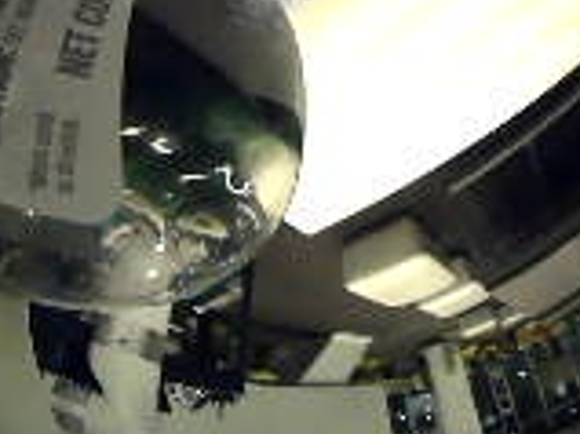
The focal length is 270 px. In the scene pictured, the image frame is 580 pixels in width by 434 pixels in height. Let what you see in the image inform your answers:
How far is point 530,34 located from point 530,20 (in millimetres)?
19

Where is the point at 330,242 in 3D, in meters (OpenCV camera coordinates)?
(0.237, 0.159, 1.715)

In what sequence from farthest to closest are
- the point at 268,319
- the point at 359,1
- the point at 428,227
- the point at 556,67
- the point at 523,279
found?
1. the point at 268,319
2. the point at 428,227
3. the point at 523,279
4. the point at 556,67
5. the point at 359,1

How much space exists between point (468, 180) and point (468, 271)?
3.711 feet

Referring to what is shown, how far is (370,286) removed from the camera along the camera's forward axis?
1518 millimetres

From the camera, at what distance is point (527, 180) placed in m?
1.383

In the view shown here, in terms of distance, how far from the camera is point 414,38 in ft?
0.708

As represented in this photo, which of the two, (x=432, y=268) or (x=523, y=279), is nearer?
(x=523, y=279)

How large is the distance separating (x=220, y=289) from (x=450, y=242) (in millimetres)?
1545

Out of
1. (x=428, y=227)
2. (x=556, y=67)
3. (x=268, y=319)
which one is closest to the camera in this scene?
(x=556, y=67)

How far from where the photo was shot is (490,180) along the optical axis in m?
1.346

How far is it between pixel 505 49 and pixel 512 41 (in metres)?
0.013

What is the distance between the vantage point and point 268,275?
2.075m

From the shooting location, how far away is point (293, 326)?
10.423 ft

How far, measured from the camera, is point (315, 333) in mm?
3511

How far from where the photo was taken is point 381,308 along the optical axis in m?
2.814

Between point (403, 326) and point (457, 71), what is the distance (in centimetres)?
387.8

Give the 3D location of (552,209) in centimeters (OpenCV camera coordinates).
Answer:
(203.8, 16.4, 167.5)

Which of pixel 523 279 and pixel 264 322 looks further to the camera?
pixel 264 322

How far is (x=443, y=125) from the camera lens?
30.5cm

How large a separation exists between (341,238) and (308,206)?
4.258 ft

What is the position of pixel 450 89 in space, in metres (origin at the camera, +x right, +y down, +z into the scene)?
(0.189, -0.135, 0.262)

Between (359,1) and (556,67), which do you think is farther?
(556,67)
